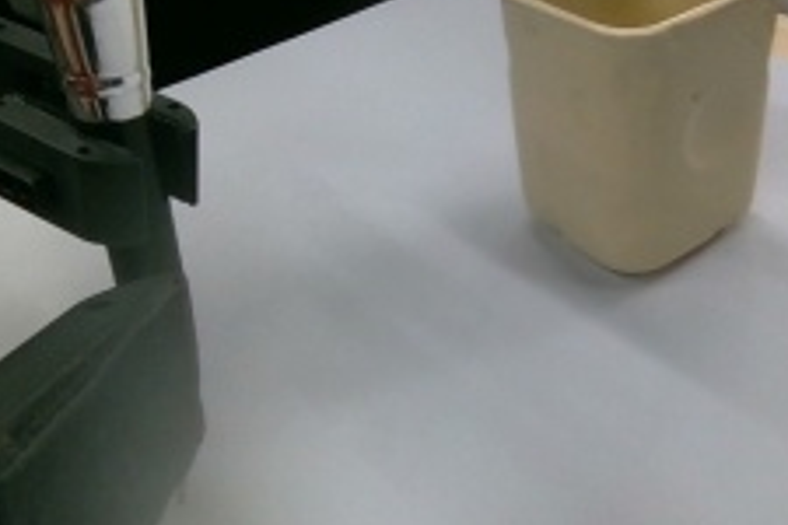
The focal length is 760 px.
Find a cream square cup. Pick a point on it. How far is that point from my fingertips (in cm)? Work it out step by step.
Where the fingertips would meet: at (549, 295), depth ≈ 11.2 cm
Cream square cup: at (635, 47), depth ≈ 24.2 cm
Ahead = object depth − fingertip depth = 24.2 − 11.2 = 13.0 cm
Right of the fingertips ≈ 3.8 cm
Down from the fingertips ≈ -7.1 cm
Distance = √(ahead² + right² + down²) = √(13.0² + 3.8² + (-7.1)²) = 15.3 cm
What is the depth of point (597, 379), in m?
0.271
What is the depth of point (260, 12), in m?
0.853
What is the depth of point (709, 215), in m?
0.303
